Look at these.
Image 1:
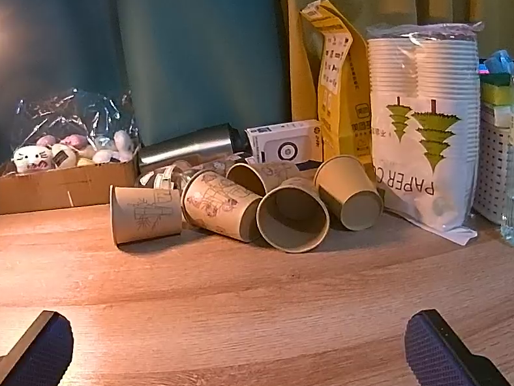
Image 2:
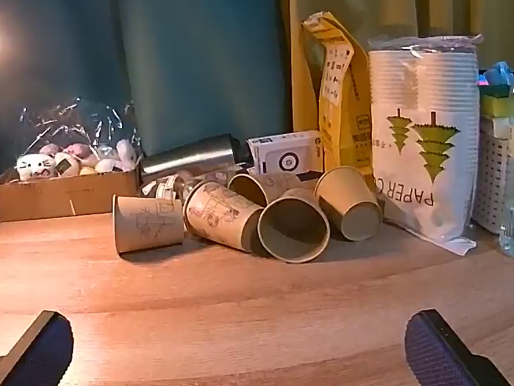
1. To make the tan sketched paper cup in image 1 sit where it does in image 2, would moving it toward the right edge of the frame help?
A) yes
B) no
A
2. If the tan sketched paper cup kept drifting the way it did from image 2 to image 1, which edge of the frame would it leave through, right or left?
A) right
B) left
B
